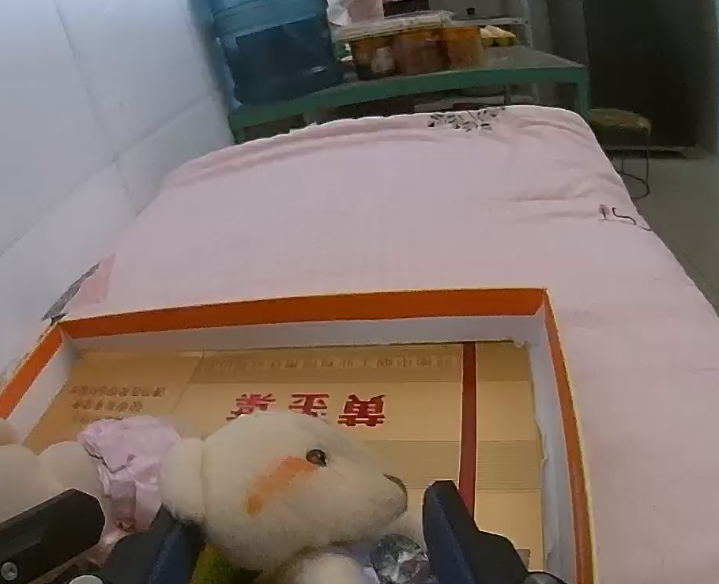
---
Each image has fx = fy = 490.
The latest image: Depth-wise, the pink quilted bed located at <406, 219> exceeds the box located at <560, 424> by 20.8cm.
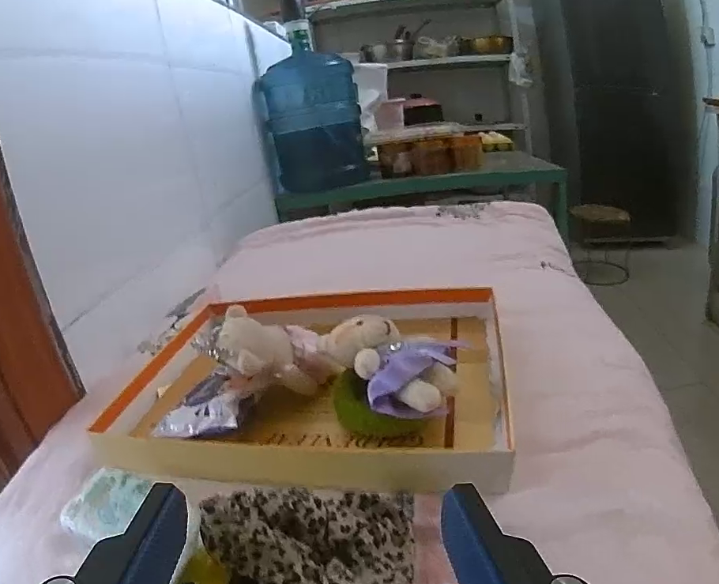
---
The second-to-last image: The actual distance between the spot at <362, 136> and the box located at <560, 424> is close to 45.4cm.
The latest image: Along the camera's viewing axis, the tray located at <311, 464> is 27.3cm out.
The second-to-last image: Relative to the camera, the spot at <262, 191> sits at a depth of 48.7cm.
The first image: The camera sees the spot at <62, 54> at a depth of 47.0cm.
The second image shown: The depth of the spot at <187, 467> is 29.8cm.
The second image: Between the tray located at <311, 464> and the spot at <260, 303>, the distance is 25.6cm.
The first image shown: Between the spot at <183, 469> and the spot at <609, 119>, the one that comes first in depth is the spot at <183, 469>.
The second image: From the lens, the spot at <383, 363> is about 31.4cm away.
